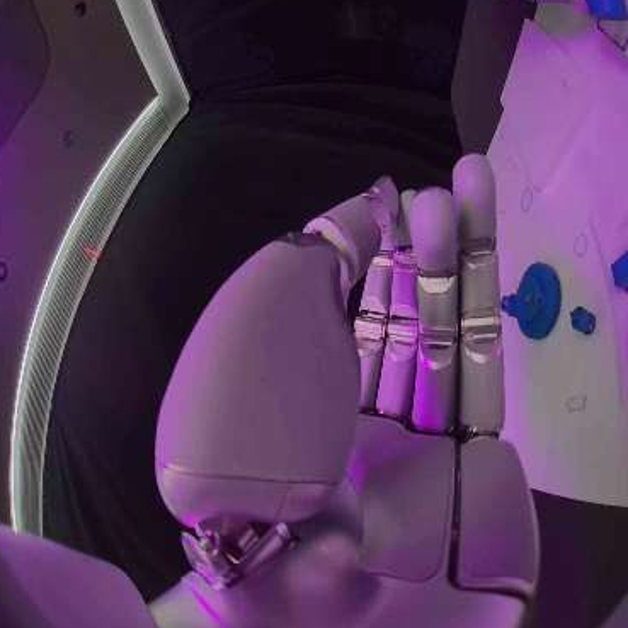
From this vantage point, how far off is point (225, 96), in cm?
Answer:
107.0 cm
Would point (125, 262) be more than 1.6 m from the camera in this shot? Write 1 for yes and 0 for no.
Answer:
0
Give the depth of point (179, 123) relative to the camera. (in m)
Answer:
1.202 m
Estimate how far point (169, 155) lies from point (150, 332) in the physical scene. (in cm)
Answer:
88.6 cm
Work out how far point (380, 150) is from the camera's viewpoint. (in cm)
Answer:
68.8 cm
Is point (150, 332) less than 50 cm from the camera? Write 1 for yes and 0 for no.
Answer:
0
